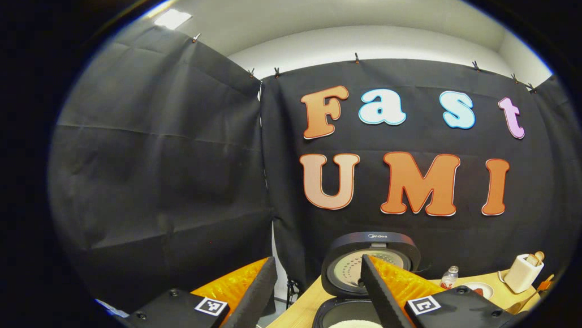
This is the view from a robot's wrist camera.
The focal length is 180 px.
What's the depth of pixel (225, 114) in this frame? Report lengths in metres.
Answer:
0.914
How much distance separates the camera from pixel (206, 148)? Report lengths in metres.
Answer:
0.780
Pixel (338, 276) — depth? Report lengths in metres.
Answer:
0.354
